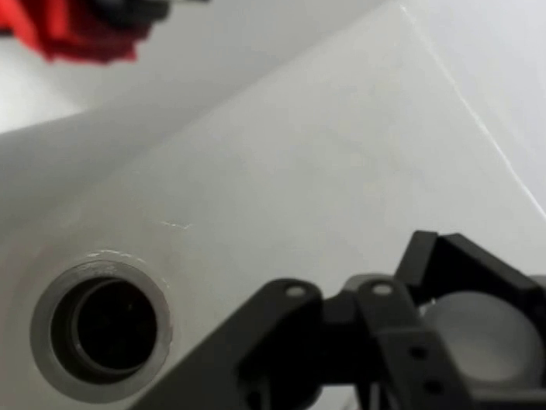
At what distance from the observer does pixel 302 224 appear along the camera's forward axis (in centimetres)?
46.8

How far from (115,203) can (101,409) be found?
166 millimetres

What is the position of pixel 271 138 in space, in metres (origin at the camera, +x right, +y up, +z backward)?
(-0.001, 0.056, -0.478)

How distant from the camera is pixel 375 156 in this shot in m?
0.47

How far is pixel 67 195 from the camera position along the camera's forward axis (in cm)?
48.3

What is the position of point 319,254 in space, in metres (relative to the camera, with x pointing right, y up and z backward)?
(0.039, -0.040, -0.464)

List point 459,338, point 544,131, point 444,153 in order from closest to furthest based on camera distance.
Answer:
1. point 459,338
2. point 544,131
3. point 444,153

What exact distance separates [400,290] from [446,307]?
10 millimetres

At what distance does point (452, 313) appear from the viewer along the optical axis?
11.7 cm

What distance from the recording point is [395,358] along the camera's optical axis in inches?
3.73

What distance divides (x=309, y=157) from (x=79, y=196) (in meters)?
0.19

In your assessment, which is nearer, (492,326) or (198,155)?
(492,326)

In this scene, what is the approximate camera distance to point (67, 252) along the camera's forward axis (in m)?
0.49

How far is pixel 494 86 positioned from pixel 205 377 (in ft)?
1.31

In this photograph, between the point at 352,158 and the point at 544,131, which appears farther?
the point at 352,158

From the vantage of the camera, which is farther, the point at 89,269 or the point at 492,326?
the point at 89,269

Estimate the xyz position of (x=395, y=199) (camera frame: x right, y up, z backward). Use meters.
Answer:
(0.102, 0.004, -0.461)

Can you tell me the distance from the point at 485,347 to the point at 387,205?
36.0 centimetres

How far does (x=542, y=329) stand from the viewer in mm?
107

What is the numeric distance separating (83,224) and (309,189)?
18.8 cm

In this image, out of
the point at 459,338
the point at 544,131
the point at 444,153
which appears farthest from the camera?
the point at 444,153

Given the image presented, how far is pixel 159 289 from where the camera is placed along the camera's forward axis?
476mm

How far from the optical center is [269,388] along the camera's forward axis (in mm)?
99
